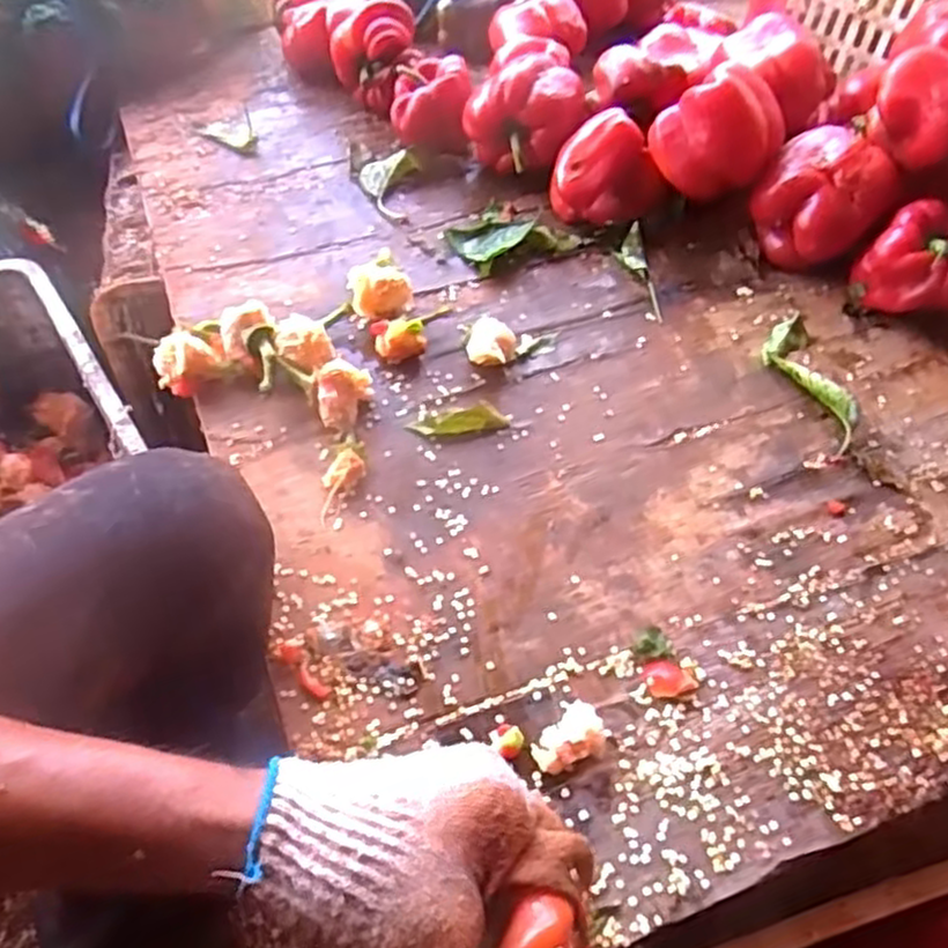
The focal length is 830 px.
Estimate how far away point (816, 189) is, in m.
0.666
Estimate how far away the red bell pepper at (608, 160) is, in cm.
73.8
